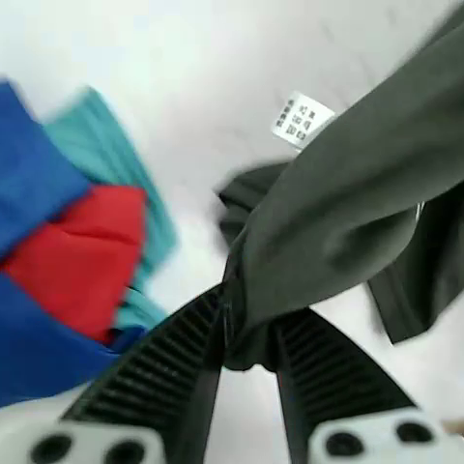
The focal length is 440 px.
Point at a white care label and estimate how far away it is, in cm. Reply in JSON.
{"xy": [302, 118], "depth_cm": 25.6}
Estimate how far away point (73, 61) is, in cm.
28.0
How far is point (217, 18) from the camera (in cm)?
26.1
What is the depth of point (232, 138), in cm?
26.5
